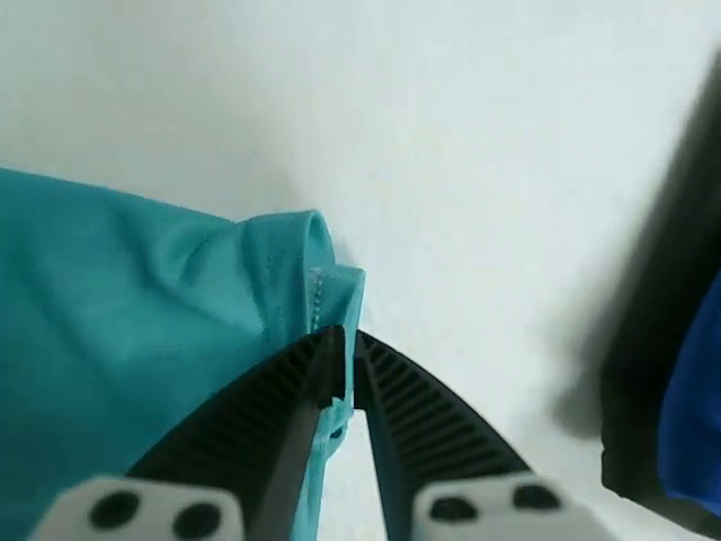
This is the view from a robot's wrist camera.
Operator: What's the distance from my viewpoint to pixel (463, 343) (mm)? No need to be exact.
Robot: 180
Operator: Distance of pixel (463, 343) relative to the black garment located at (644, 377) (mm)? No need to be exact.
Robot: 60
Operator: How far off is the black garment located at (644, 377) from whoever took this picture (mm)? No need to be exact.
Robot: 170
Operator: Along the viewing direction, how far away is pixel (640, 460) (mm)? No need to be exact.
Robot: 159
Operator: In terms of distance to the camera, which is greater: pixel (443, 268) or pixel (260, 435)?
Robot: pixel (443, 268)
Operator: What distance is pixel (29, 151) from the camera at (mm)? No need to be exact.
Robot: 170
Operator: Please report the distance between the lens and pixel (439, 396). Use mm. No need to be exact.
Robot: 106
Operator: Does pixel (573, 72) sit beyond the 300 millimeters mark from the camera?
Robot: No.
